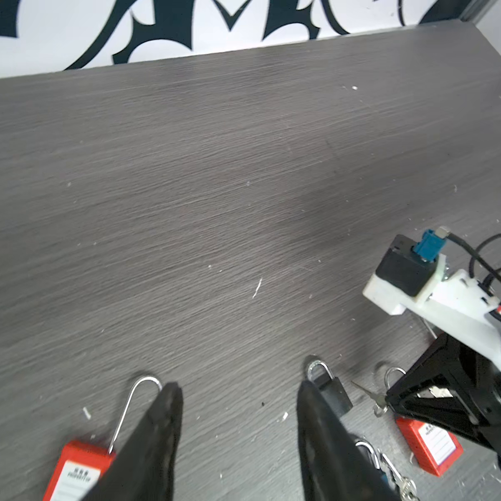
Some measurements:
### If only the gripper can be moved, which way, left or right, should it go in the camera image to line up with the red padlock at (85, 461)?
left

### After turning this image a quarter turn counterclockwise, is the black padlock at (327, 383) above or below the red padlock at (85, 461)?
above

